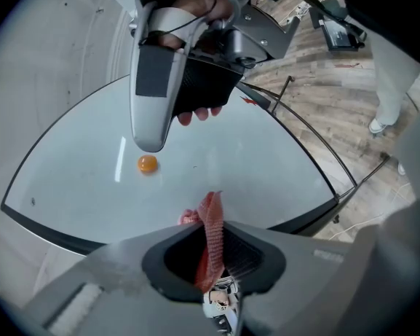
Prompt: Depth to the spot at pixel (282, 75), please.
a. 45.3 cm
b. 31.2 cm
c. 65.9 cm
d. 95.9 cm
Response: d

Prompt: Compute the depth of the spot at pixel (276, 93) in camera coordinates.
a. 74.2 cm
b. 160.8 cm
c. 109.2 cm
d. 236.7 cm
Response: c

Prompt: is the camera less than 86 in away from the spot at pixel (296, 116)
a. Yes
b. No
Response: a

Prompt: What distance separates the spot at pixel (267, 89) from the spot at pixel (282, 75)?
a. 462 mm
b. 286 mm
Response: b

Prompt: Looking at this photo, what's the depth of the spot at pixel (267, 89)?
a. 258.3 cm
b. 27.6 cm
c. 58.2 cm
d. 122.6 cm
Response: d

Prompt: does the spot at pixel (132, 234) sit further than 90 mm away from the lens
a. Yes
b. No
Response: a

